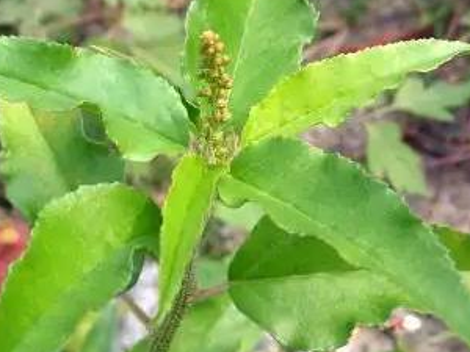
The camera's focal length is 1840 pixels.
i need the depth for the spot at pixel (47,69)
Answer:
28.9 centimeters
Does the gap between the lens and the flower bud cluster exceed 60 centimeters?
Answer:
no
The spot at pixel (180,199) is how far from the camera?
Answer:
28.8 centimeters
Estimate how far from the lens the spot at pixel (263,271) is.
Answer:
31.3 centimeters
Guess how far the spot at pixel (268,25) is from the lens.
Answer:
30.7 centimeters
